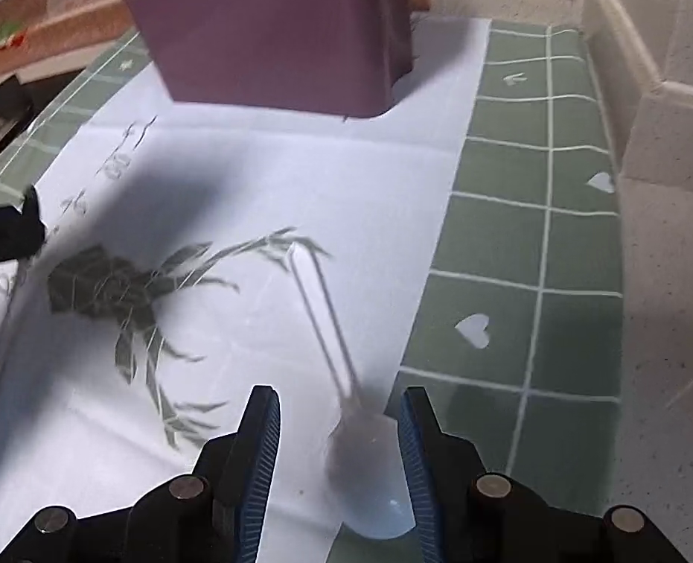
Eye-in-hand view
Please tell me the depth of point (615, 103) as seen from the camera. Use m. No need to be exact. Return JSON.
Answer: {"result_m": 0.22}
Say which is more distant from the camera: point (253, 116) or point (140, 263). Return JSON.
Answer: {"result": "point (253, 116)"}
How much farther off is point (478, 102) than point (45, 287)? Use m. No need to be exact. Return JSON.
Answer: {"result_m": 0.04}
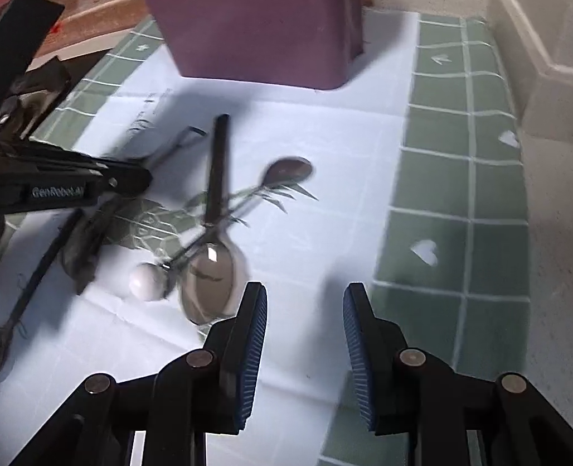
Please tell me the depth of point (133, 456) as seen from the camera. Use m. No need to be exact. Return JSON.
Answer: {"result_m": 0.14}
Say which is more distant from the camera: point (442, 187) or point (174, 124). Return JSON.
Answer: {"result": "point (174, 124)"}
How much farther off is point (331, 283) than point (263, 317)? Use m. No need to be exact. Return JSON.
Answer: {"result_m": 0.06}
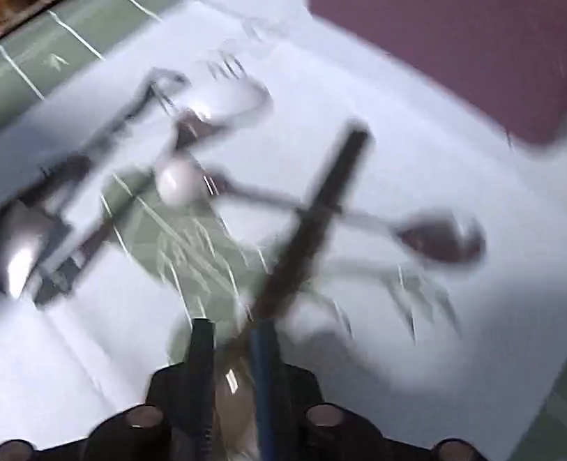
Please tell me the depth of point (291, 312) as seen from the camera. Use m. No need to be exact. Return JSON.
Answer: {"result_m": 0.16}
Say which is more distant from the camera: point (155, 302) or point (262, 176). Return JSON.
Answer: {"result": "point (262, 176)"}
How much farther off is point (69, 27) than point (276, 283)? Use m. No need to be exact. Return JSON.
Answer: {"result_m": 0.09}
